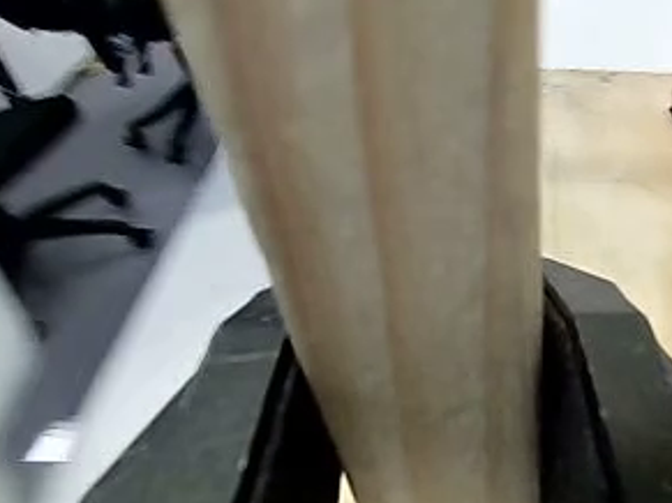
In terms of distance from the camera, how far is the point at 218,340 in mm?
75

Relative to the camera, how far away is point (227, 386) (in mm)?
69

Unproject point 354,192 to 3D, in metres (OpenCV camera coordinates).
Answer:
(0.002, -0.005, 0.055)

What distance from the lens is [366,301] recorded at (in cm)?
6.1

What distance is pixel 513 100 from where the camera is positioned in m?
0.05

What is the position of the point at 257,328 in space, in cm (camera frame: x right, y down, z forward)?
(-0.8, 0.8, 7.6)

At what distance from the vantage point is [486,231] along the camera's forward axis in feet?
0.18

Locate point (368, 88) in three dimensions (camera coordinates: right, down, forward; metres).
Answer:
(0.002, -0.012, 0.051)

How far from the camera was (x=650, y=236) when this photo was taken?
0.21 meters

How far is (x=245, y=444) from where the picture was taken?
0.209 feet

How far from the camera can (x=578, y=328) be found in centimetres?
6.9

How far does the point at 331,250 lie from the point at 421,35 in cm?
1.9

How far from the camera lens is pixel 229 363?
72 mm
